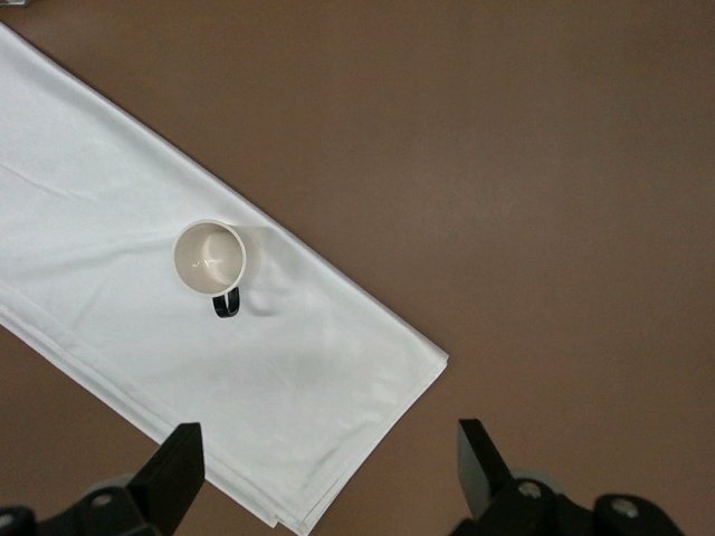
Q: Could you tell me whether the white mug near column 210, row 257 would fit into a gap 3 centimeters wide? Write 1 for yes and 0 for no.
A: 0
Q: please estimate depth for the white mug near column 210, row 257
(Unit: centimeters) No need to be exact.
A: 48
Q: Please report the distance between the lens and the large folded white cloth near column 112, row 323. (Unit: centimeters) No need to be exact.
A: 50
